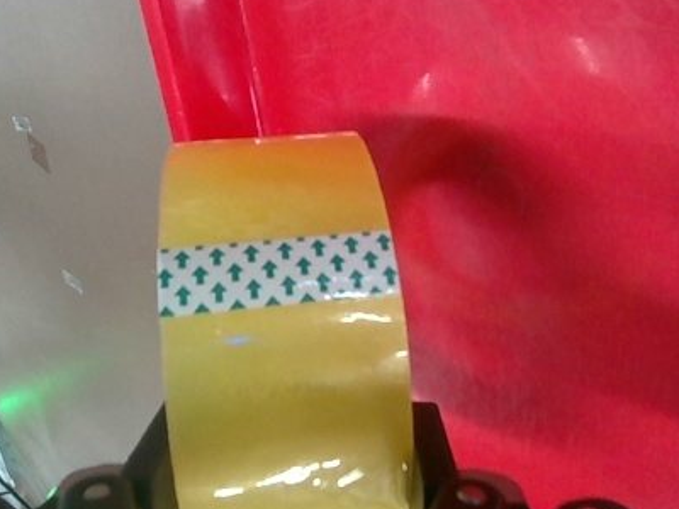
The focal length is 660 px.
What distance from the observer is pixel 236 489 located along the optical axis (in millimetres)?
128

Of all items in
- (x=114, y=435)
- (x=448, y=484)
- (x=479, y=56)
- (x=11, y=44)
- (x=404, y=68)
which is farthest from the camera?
(x=114, y=435)

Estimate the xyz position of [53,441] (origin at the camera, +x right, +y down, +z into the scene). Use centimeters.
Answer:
(-35.5, 23.1, 83.8)

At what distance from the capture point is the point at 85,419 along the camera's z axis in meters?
0.679

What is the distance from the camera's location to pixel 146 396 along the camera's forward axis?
0.509m

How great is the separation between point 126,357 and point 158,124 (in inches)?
9.51

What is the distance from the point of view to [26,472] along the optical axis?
43.67 inches

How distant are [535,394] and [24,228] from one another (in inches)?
19.37

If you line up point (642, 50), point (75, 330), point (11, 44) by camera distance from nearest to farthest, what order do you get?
point (642, 50) < point (11, 44) < point (75, 330)

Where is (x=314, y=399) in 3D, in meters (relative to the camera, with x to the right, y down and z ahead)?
(-0.005, 0.027, 0.126)

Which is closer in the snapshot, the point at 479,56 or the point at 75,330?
the point at 479,56

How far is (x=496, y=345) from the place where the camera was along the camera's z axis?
0.728 ft

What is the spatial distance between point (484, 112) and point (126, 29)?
20.7 cm

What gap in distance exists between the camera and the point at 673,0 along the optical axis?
138 mm

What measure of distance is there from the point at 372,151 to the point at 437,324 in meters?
0.066

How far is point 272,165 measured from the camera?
144mm

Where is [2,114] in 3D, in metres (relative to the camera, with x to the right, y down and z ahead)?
(-0.257, -0.107, 0.494)

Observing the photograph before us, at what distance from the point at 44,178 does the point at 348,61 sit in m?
0.346

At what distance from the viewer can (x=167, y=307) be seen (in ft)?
0.411

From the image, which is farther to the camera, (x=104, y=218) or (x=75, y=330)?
(x=75, y=330)

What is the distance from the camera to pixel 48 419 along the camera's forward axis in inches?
32.04

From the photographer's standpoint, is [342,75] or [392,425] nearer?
[392,425]
